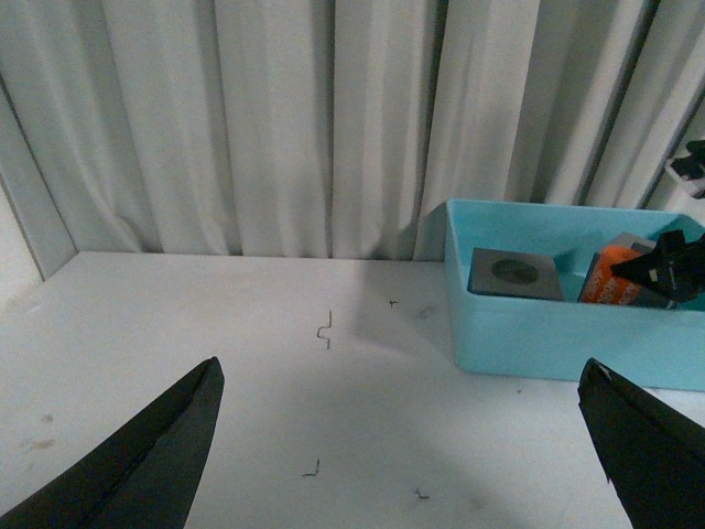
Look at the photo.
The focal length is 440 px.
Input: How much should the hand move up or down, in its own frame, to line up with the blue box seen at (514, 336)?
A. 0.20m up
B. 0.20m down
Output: B
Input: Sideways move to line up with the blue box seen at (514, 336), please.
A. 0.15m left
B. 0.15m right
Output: B
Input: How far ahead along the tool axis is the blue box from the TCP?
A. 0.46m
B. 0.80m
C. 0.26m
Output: C
